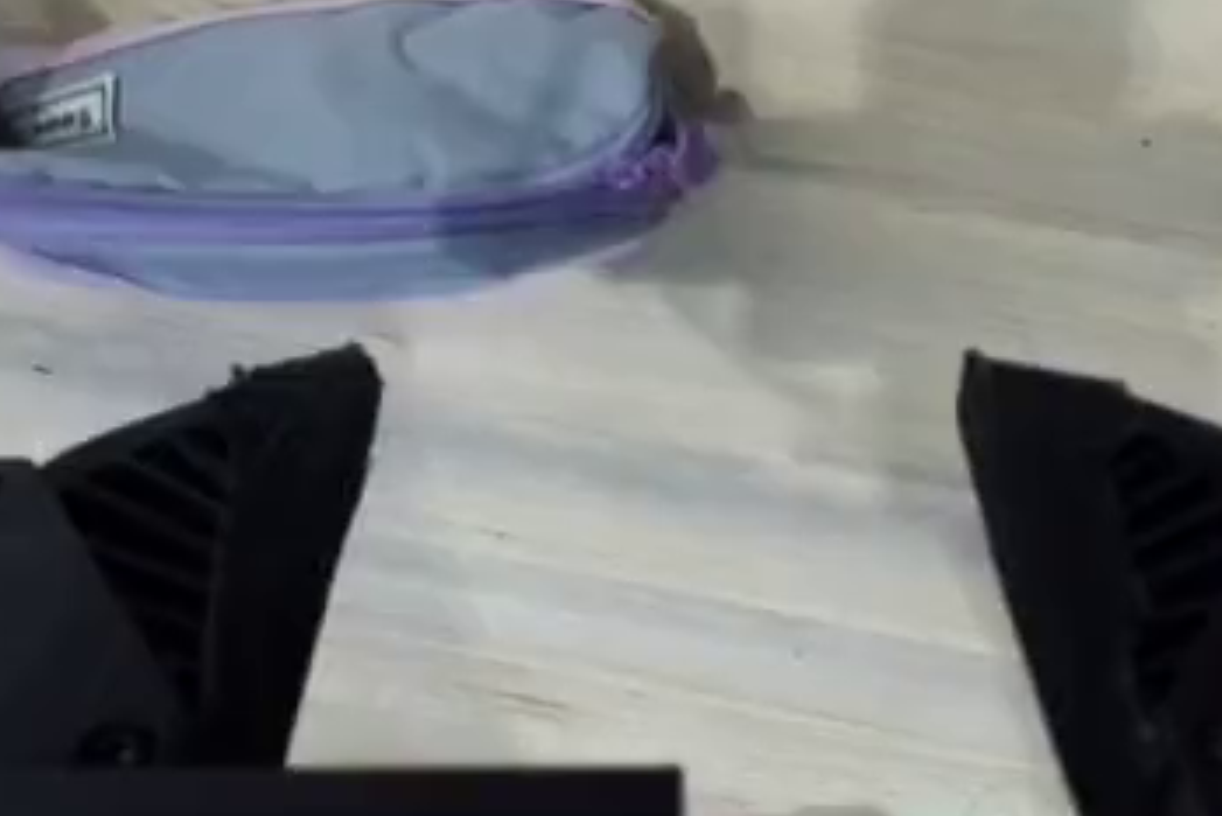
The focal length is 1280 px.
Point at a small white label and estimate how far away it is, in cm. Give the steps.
Position in the image: (75, 117)
Edge pixels: (18, 132), (116, 105)
Apparent size = √((116 − 18)² + (132 − 105)²) = 102 px
Real size ≈ 2.8 cm
Depth = focal length × real size ÷ apparent size = 1280 × 2.8 ÷ 102 = 35.1 cm
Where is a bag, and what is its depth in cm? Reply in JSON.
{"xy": [418, 141], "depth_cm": 31.2}
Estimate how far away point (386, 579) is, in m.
0.439
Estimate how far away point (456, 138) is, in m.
0.314
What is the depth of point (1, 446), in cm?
44.0
